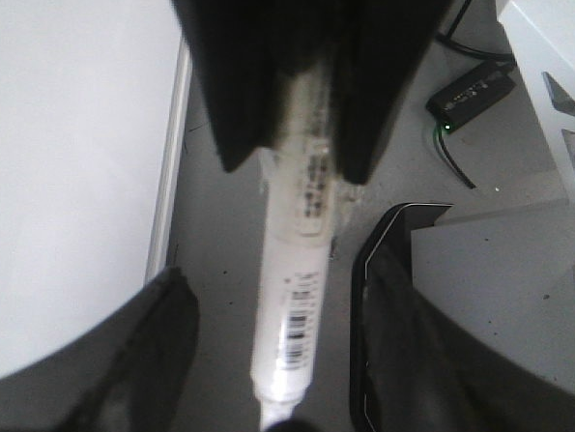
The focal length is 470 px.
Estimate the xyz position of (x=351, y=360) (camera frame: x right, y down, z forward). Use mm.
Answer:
(133, 300, 1012)

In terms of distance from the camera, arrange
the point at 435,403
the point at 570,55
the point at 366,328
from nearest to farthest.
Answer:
the point at 435,403 < the point at 366,328 < the point at 570,55

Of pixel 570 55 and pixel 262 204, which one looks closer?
pixel 570 55

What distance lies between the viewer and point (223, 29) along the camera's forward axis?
0.079 metres

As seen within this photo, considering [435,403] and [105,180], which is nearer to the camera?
[435,403]

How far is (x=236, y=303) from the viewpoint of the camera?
3.477 feet

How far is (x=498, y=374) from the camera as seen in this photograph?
0.248 ft

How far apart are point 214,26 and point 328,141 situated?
2.9 centimetres

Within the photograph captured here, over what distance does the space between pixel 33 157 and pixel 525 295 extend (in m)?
0.531

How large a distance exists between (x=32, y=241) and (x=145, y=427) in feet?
0.856

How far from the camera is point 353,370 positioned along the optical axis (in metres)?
0.991

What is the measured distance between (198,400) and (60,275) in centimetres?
78.0

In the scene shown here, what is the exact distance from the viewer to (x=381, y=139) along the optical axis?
8.8 cm

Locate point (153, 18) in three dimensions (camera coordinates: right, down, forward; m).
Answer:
(-0.117, -0.172, 0.406)

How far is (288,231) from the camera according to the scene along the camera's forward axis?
0.321 feet

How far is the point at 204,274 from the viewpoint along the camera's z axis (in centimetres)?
107.9

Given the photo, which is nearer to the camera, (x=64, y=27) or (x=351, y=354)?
(x=64, y=27)

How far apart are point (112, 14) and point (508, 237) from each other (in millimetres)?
511

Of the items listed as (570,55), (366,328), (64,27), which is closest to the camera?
(366,328)

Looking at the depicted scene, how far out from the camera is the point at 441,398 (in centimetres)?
7.6

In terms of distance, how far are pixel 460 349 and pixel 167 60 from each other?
15.61 inches

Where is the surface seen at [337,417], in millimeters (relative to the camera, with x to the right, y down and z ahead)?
(102, 412, 999)

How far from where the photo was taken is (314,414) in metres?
1.002
